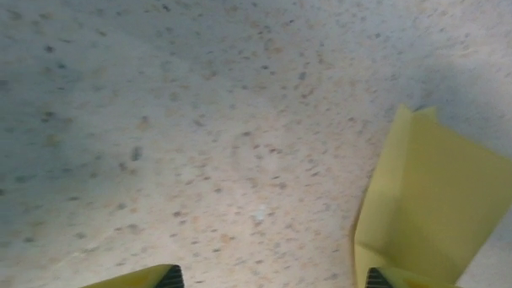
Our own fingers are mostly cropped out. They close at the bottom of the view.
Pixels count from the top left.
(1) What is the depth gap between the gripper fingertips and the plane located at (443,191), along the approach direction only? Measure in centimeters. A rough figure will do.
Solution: 13 cm.
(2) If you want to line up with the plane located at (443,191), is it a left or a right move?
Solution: Right.
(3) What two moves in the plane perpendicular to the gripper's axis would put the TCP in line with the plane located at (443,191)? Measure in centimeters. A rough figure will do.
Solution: Right by 12 cm / down by 5 cm.
